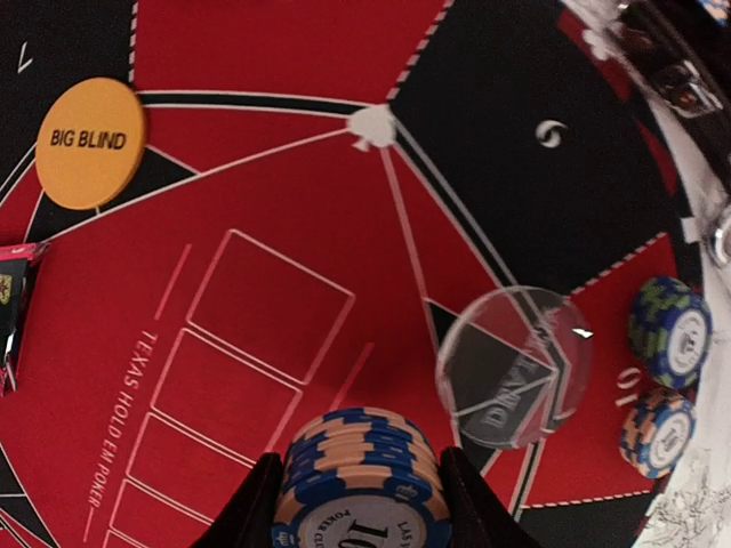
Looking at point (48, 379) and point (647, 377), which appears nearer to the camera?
point (48, 379)

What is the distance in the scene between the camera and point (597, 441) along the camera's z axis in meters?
0.14

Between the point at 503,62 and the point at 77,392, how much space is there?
0.20 m

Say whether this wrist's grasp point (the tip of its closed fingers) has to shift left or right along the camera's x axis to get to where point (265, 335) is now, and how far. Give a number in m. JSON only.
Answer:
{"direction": "left", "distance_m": 0.031}

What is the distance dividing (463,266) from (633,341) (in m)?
0.09

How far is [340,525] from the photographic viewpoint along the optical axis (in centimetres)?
6.8

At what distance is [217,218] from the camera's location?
0.12 metres

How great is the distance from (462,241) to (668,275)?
106mm

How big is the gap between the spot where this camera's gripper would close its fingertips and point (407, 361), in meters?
0.05

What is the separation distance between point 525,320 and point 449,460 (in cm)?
6.9

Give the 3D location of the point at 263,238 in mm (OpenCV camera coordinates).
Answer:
(-30, -11, 124)

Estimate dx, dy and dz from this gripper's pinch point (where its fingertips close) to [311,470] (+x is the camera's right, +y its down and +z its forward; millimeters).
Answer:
(-10, -12, -23)

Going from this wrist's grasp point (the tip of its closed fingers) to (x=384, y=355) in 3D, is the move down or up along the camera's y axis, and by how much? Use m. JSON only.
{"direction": "up", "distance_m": 0.024}

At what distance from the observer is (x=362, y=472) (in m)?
0.07

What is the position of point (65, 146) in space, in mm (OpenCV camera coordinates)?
(-105, -45, 112)

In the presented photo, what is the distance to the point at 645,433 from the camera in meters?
0.13

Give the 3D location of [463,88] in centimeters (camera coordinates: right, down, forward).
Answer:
(3.8, -6.4, 12.5)

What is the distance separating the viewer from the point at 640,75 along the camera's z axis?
0.13m

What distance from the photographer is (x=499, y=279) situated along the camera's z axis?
13.1 centimetres

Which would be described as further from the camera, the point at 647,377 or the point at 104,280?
the point at 647,377

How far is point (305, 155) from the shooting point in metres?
0.12

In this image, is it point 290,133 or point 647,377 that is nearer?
point 290,133

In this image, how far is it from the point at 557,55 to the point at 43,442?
0.27 metres

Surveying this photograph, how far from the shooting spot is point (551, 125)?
0.422 feet

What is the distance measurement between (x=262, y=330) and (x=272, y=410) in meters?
0.03
